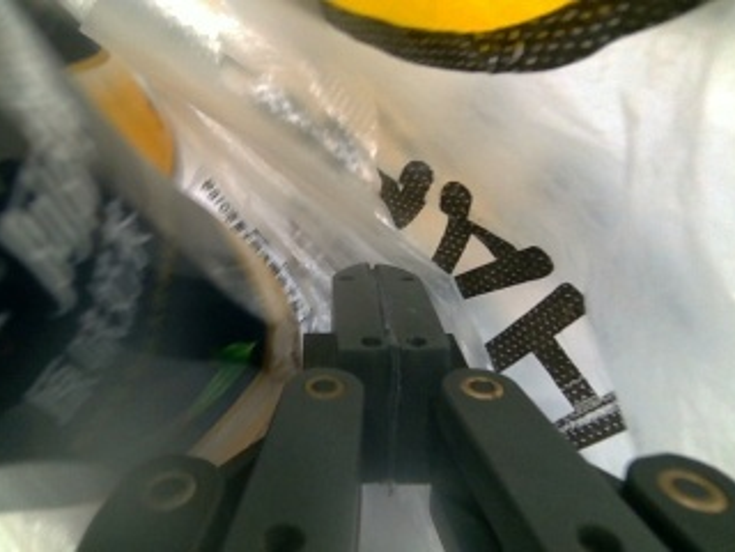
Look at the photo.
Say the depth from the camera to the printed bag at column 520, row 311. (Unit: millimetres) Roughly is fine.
124 millimeters
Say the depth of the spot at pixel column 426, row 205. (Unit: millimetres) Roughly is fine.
122 millimeters
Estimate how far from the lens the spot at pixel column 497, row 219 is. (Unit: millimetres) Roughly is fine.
122 millimeters
